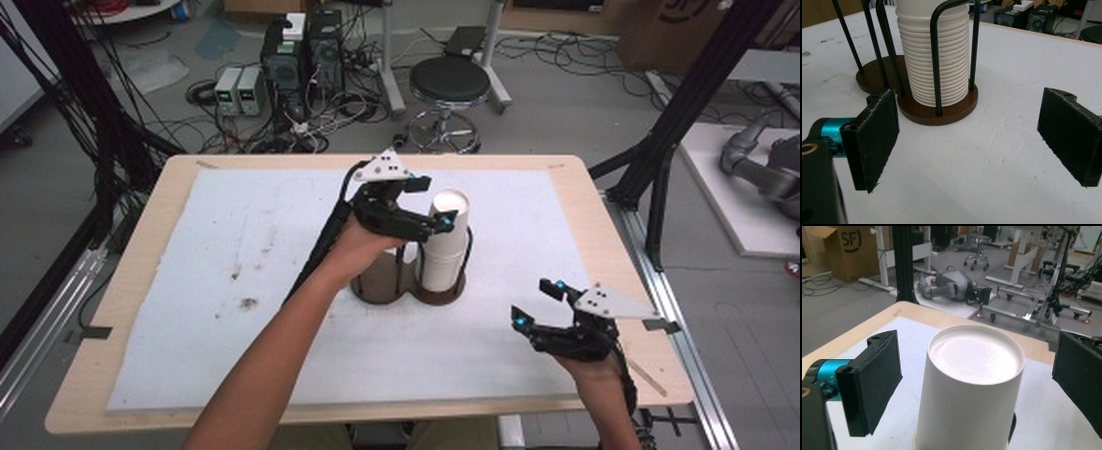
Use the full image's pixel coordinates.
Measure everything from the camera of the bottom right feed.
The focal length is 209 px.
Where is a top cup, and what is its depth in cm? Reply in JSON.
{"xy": [973, 384], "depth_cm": 10.0}
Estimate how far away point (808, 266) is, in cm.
221.0
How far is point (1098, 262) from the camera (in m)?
2.458
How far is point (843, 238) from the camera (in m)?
2.012
